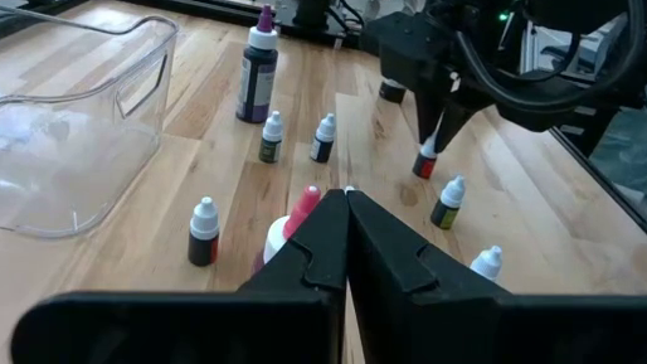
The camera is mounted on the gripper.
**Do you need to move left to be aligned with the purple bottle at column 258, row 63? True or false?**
True.

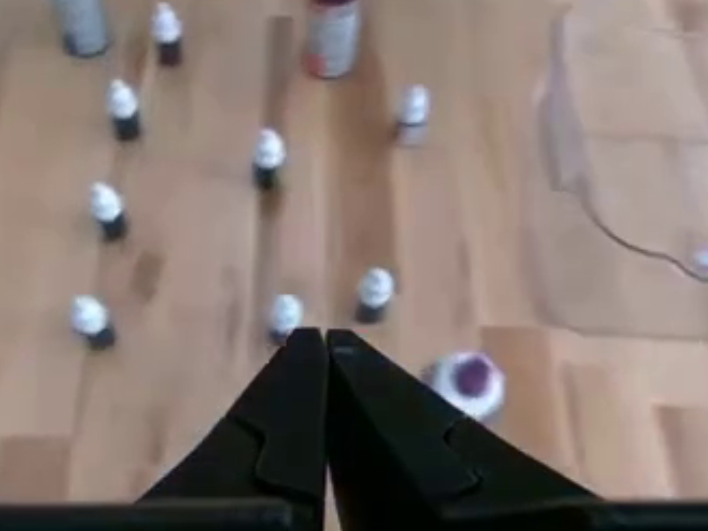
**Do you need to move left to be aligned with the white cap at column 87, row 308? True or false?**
True.

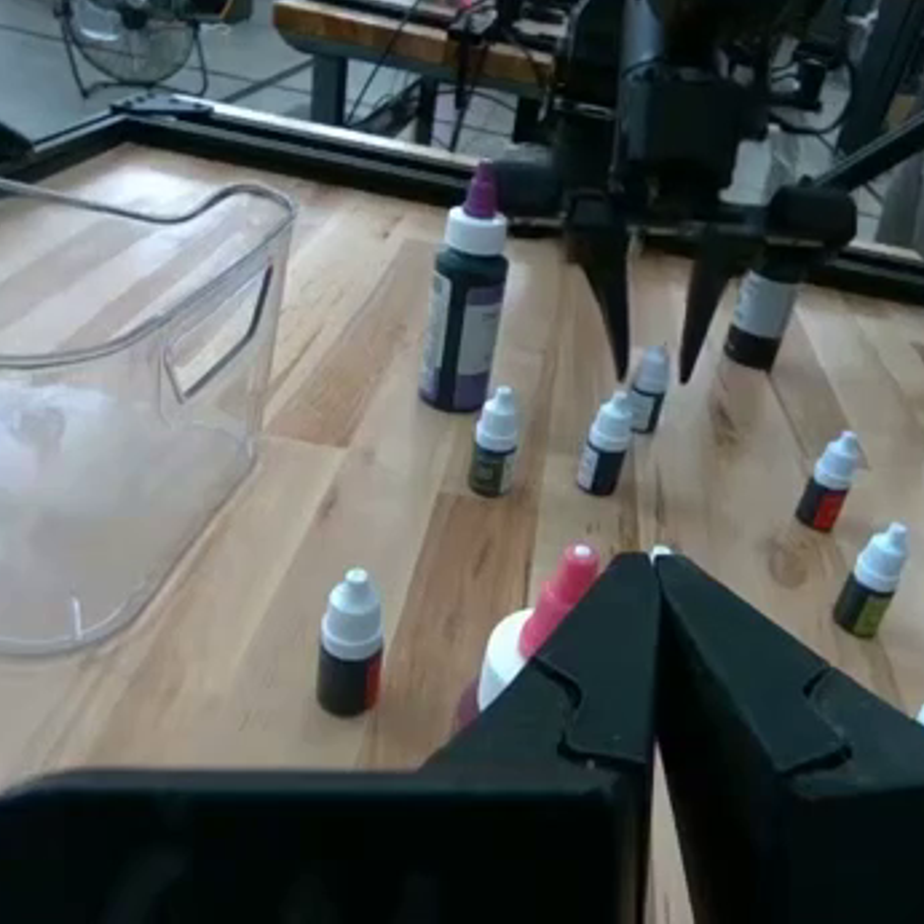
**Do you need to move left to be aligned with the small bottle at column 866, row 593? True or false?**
False.

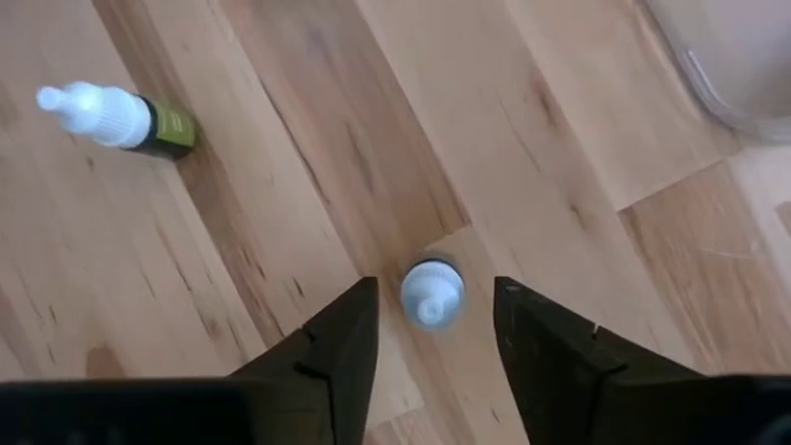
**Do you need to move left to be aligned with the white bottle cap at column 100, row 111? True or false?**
True.

